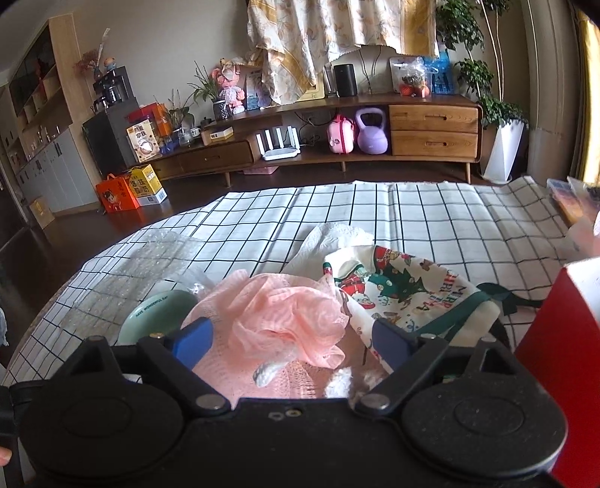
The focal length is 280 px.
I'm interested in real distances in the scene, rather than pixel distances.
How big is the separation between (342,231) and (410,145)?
4.022 ft

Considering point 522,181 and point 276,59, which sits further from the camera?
point 276,59

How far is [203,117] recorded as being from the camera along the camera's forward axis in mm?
1787

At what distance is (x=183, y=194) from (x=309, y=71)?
125.4 centimetres

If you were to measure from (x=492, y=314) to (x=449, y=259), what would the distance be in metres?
0.127

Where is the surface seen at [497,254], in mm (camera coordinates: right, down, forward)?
(253, -2, 285)

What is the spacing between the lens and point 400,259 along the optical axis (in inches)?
10.92

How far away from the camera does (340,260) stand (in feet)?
0.939

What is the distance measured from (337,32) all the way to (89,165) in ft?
8.166

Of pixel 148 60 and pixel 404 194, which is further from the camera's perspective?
pixel 148 60

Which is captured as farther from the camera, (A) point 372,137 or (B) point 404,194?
(A) point 372,137

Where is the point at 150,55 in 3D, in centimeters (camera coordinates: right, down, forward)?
(-116.0, -159.5, 157.5)

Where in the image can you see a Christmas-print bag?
[405, 289]

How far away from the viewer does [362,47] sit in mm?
1295

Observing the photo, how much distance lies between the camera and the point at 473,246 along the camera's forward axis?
0.306m

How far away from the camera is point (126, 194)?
6.384 ft

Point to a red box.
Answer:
[555,357]

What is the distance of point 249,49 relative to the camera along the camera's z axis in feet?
4.683

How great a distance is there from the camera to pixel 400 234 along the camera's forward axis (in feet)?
1.167
